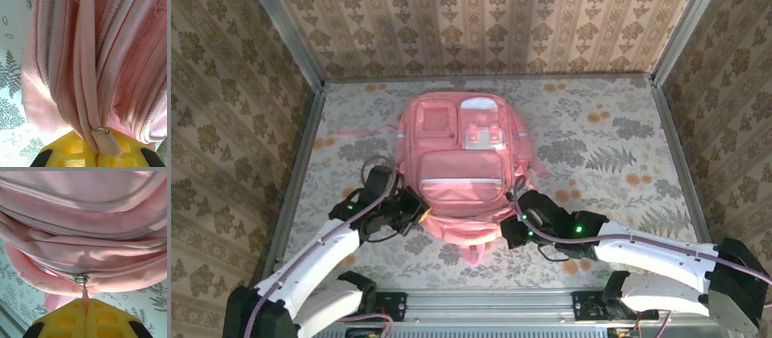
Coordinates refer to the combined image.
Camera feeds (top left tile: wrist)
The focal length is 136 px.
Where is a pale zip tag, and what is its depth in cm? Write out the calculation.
Location: (107, 143)
Opposite edges: (99, 127), (113, 156)
Apparent span = sqrt((113 - 99)**2 + (156 - 127)**2) = 32 px
Physical span ~ 1.6 cm
Depth = focal length * physical span / apparent span = 136 * 1.6 / 32 = 6.8 cm
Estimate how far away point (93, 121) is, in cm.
7.2
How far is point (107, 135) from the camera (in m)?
0.068
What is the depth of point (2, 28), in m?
0.111
